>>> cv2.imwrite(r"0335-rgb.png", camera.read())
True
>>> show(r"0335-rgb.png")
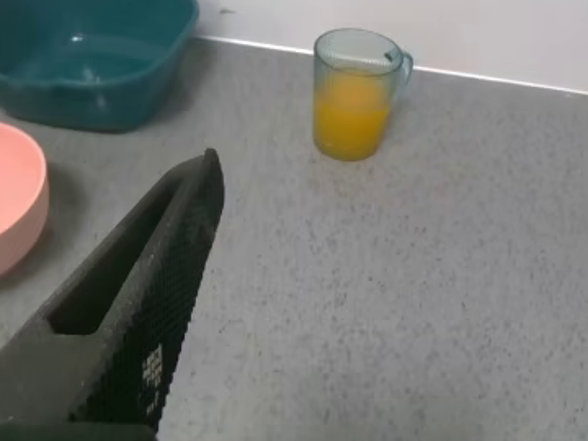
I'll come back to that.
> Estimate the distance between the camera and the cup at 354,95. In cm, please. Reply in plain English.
47.9 cm or so.
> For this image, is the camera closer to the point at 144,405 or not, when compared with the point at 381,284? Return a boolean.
true
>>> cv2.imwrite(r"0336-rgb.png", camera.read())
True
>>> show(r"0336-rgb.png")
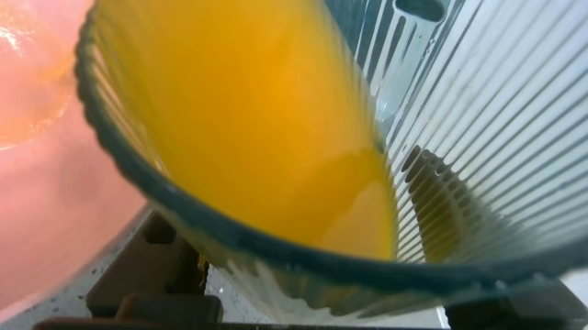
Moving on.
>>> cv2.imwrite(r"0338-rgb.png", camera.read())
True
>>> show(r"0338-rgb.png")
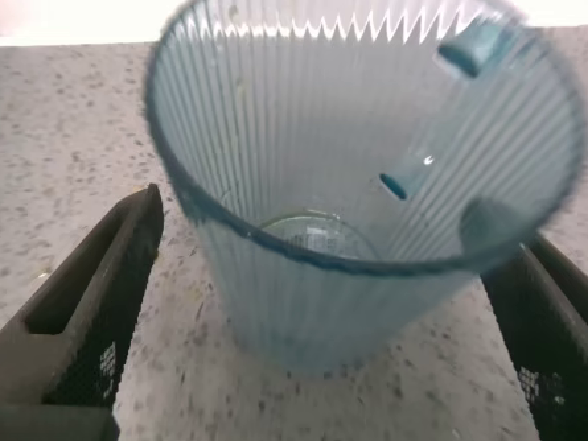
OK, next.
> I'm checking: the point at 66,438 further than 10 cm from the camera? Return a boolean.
false
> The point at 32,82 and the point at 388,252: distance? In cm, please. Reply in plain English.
About 20.3 cm apart.
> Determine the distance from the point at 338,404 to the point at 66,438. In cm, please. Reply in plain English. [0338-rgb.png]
11.1 cm or so.
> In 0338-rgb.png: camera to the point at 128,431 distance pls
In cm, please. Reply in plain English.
Depth: 14.3 cm.
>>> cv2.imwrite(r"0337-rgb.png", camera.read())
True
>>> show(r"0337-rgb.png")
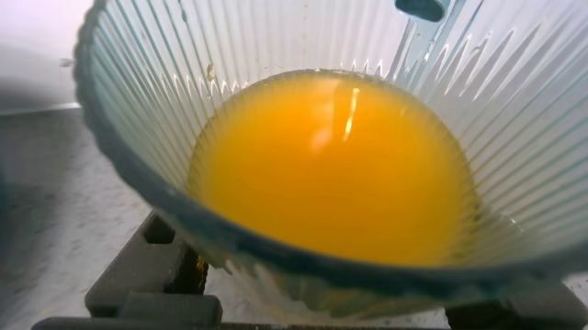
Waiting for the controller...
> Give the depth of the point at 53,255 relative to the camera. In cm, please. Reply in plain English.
Roughly 17.3 cm.
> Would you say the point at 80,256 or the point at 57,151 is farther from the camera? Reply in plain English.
It's the point at 57,151.
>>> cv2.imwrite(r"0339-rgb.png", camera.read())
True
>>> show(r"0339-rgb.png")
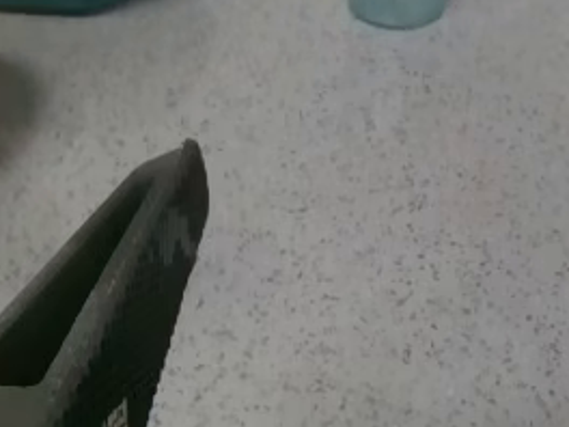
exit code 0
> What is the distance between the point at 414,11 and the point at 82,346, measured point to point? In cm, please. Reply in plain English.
That's roughly 44.1 cm.
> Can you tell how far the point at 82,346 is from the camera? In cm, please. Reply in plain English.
It's about 8.4 cm away.
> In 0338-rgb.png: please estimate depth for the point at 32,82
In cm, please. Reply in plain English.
About 22.2 cm.
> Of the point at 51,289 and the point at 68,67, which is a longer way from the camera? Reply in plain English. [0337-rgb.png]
The point at 68,67 lies farther out.
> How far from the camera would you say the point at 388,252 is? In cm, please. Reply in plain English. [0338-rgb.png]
The camera is 17.0 cm from the point at 388,252.
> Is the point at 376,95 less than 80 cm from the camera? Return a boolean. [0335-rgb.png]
true
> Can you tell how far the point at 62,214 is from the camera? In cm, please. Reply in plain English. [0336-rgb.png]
Estimated at 10.3 cm.
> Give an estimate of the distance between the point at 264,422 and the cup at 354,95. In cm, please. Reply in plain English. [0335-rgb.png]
I get 28.4 cm.
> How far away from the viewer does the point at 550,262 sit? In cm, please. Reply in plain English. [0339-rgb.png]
I'd estimate 33.5 cm.
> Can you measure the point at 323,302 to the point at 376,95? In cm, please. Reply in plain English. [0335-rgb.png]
It comes to 19.6 cm.
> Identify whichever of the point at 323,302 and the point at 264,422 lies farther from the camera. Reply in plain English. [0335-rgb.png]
I think the point at 323,302.
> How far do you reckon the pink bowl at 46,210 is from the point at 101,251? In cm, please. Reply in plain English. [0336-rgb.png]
Just about 3.7 cm.
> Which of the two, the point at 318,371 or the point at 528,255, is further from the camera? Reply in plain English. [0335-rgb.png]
Farther: the point at 528,255
